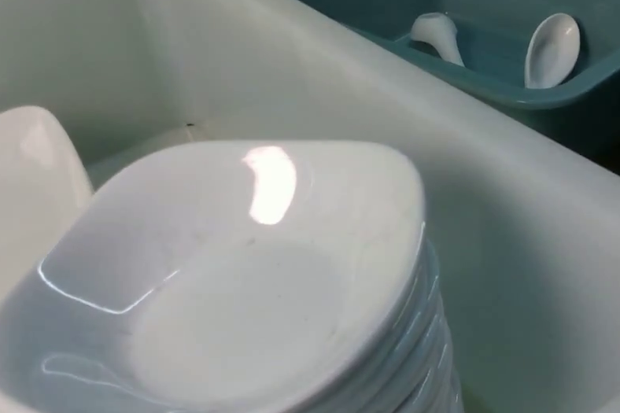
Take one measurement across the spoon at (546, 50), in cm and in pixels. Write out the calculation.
True size ~ 4.0 cm
Edge pixels: (528, 46), (577, 58)
Apparent size = sqrt((577 - 528)**2 + (58 - 46)**2) = 50 px
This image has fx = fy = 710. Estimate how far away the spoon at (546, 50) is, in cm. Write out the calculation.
Depth = focal length * true size / apparent size = 710 * 4.0 / 50 = 56.8 cm
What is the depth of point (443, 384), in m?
0.23
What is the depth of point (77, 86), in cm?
50.9
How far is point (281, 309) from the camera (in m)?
0.22
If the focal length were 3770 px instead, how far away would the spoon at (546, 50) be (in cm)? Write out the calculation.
Depth = focal length * true size / apparent size = 3770 * 4.0 / 50 = 301.6 cm
